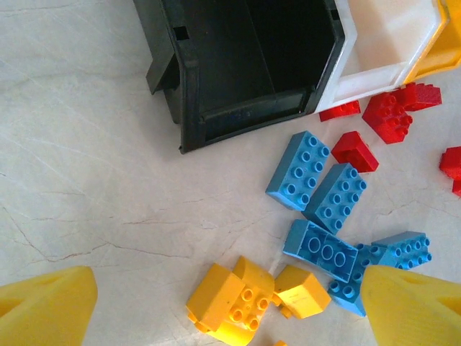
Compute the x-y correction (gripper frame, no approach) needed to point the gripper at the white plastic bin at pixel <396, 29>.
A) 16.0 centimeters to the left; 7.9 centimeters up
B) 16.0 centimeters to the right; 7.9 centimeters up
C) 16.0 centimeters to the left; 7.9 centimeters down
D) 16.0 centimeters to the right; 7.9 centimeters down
B
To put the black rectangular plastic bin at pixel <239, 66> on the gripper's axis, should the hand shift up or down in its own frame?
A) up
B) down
A
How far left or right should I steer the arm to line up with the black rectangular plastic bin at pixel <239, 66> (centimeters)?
1.1 centimeters to the right
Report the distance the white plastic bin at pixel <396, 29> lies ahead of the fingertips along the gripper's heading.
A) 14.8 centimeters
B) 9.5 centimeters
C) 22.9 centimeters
C
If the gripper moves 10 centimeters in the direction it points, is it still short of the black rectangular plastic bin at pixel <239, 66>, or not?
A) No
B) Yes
B
